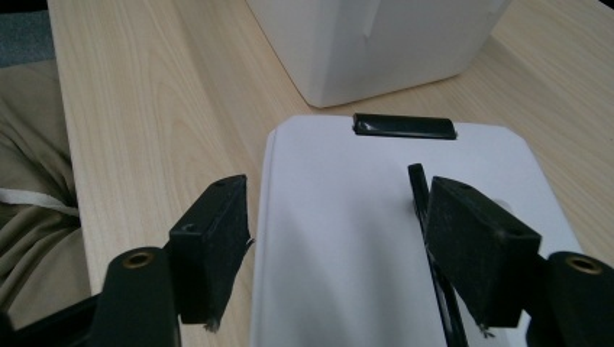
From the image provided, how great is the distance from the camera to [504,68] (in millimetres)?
304

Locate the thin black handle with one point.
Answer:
(448, 308)

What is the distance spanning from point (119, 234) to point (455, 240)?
0.587ft

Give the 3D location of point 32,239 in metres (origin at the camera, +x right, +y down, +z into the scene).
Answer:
(-0.237, 0.057, 0.270)

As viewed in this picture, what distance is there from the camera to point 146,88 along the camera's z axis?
243mm

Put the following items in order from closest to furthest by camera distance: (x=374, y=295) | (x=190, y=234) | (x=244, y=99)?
(x=190, y=234), (x=374, y=295), (x=244, y=99)

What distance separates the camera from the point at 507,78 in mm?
297

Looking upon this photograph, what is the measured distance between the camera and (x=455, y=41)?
236 mm

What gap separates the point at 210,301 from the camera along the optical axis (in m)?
0.071

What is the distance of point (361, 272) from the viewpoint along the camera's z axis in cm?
15.5

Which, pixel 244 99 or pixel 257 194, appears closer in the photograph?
pixel 257 194

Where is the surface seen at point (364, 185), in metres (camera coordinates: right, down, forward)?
(0.033, 0.007, 0.182)

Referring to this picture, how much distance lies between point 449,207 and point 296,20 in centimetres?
17.9

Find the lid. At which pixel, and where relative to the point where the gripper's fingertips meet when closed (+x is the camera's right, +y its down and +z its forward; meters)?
(341, 217), offset (0.010, 0.017, 0.058)

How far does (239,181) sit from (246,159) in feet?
0.412

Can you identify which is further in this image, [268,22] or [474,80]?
[474,80]

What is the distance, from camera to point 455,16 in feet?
0.700

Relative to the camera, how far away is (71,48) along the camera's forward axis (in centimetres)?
25.8

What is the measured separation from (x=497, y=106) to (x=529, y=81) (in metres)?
0.058

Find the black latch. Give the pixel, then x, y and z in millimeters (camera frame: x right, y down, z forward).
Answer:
(403,126), at (63, -30, 203)
